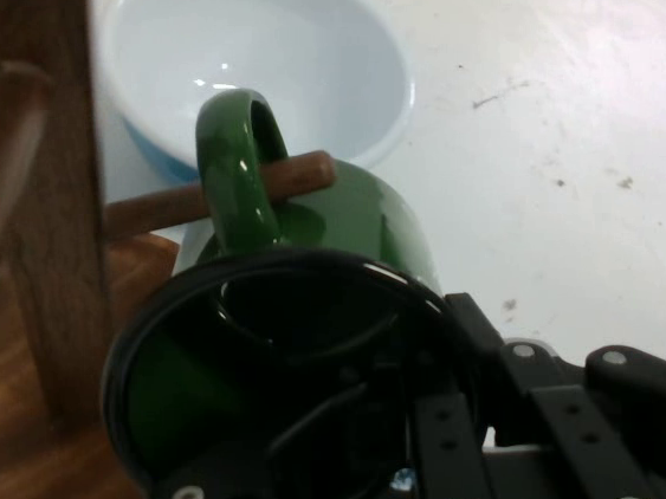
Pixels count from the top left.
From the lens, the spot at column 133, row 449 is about 16.9 centimeters away.
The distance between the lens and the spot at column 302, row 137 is 39.2 centimeters.
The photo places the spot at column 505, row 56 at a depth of 50.3 centimeters.
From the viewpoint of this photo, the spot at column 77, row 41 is 13.7 centimeters away.
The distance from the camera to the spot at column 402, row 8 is 49.8 centimeters.
